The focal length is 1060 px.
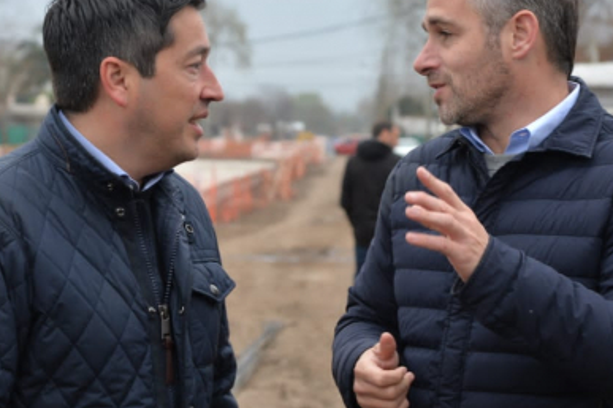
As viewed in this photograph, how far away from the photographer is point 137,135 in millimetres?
2290

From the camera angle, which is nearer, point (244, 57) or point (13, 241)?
point (13, 241)

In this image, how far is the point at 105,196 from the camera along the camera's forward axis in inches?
88.8

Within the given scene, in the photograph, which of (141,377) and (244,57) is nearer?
(141,377)

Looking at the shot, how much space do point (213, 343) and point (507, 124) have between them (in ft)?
2.76

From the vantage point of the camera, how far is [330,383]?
8.46 metres

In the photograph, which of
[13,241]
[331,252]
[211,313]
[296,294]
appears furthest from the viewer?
[331,252]

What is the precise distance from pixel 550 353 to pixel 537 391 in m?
0.23

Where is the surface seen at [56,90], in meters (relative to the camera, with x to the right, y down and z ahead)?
(-0.55, -0.25, 2.35)

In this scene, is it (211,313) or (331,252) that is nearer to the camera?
(211,313)

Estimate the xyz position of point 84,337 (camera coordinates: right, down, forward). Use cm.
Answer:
(-44, 27, 212)

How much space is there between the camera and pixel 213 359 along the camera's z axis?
2.48 meters

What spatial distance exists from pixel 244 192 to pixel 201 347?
2534 cm

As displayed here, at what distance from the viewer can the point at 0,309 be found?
204 cm

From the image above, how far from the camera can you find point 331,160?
66.6 m

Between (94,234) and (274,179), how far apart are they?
2987cm

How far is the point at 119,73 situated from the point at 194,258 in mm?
481

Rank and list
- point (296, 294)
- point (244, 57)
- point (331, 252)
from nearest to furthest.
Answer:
point (296, 294)
point (331, 252)
point (244, 57)

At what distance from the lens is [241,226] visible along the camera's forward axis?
2321 centimetres

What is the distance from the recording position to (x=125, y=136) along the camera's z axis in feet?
7.50

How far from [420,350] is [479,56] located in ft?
2.16

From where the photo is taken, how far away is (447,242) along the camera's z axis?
6.46ft

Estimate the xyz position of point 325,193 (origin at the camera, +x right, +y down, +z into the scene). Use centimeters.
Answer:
(61, -33, 3401)
